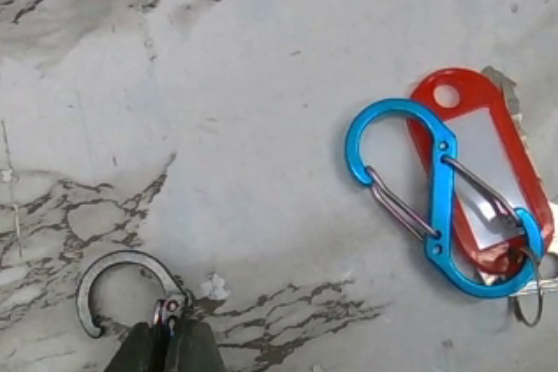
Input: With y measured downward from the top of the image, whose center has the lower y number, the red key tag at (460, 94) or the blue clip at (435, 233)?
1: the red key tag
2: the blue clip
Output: 1
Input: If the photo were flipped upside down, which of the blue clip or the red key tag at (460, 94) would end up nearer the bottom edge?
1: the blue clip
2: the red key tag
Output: 2
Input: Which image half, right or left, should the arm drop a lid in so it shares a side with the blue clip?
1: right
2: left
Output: 1
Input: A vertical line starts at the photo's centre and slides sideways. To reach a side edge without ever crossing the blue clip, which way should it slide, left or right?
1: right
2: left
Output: 2
